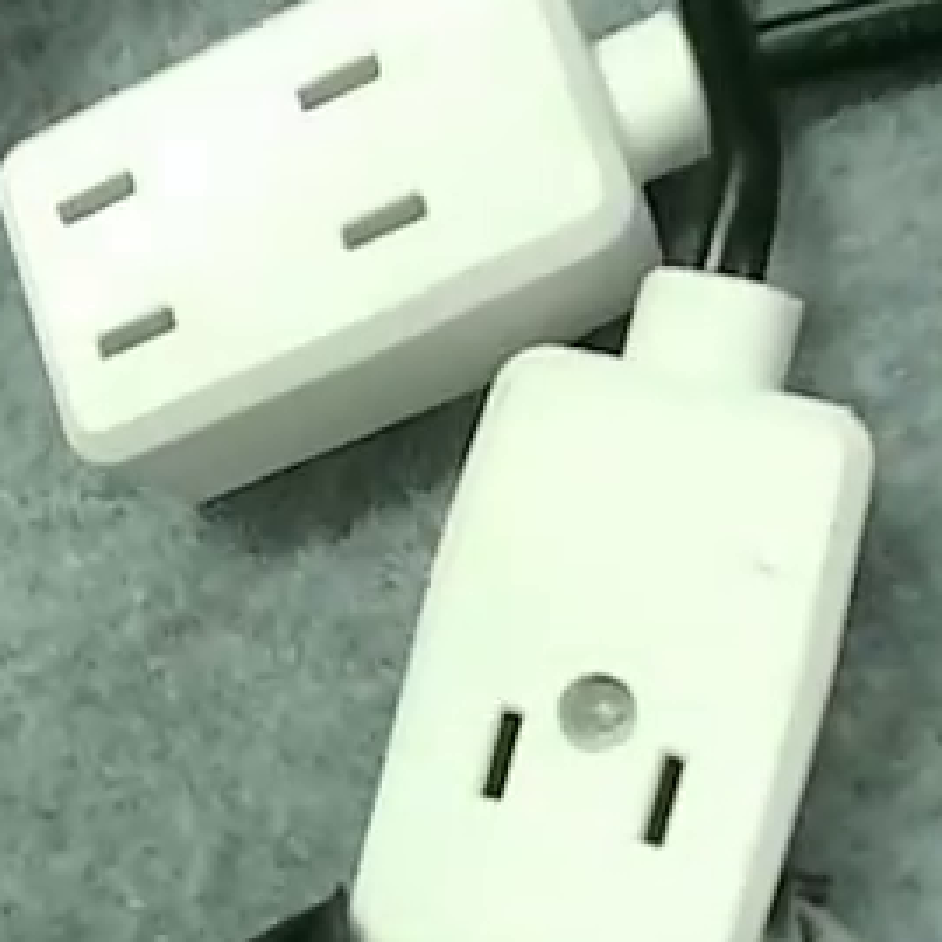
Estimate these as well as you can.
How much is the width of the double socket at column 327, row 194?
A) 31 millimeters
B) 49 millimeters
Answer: A)
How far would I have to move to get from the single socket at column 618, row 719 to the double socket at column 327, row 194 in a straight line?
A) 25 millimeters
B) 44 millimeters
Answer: B)
